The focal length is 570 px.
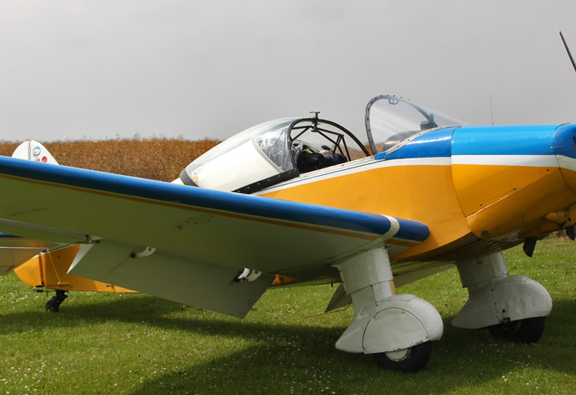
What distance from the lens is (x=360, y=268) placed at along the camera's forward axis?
4862 millimetres

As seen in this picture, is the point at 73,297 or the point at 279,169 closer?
the point at 279,169

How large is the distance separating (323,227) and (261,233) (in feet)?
1.57

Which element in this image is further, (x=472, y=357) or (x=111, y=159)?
(x=111, y=159)

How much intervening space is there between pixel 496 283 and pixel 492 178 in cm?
177

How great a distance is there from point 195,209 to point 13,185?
117 centimetres

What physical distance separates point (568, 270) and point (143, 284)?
7.64 metres

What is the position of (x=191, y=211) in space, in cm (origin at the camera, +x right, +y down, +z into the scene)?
(-67, 10, 386)

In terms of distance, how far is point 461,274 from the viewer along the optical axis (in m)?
6.20

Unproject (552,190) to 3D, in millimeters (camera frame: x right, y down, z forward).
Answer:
(2002, -49, 4470)

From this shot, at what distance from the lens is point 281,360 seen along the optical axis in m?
5.25

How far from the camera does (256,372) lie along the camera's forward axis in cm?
490

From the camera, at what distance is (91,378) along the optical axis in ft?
15.4

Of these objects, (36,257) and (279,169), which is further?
(36,257)

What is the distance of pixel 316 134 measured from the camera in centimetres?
623

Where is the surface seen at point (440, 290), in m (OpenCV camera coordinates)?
(2.29, 1.41, 8.65)

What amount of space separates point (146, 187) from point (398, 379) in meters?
2.52

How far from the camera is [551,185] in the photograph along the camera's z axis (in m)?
4.45

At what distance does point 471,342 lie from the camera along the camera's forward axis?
5.84m

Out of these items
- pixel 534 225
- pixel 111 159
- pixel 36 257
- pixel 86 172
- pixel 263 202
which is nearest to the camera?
pixel 86 172

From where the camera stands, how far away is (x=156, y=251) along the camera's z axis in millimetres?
4636

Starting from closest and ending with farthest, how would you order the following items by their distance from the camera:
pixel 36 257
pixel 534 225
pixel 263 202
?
pixel 263 202 → pixel 534 225 → pixel 36 257

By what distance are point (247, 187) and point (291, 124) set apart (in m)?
0.76
